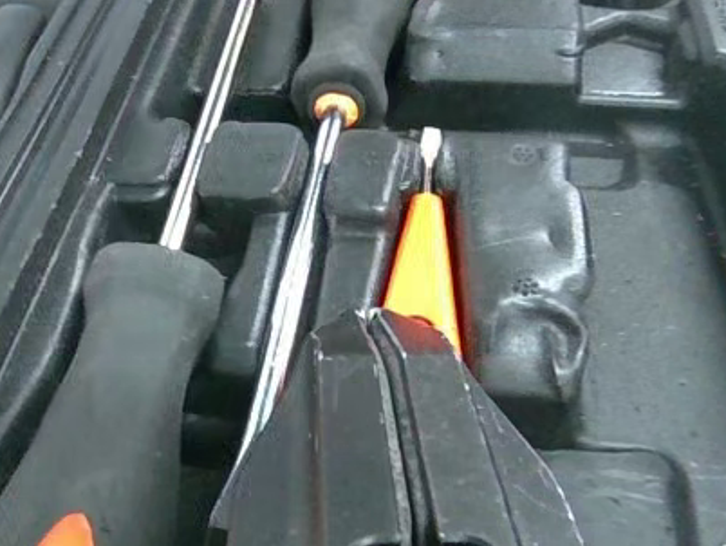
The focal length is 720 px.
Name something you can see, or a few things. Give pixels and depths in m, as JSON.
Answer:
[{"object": "slim red screwdriver", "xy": [421, 250], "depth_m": 0.116}]

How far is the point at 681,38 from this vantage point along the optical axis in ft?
0.500

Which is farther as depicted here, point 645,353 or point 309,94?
point 309,94

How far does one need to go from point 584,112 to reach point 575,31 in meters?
0.017

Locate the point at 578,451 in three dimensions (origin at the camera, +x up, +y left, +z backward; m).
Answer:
(-0.027, -0.032, -0.108)

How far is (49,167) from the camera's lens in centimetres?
12.0

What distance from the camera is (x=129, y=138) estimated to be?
0.131m

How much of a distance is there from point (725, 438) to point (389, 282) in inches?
2.17

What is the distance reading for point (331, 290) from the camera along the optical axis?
11.2cm

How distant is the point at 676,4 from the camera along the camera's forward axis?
0.160 meters

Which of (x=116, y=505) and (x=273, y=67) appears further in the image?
(x=273, y=67)

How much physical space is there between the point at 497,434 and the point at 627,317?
0.133 ft

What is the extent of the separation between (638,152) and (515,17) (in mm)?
38

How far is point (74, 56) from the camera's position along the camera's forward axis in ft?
0.462

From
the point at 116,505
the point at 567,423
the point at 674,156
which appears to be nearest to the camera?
the point at 116,505

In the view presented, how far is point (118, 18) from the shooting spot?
0.149 m

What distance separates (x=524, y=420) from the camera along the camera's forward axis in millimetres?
102

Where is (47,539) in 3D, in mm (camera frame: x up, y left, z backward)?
(-31, 36, -78)
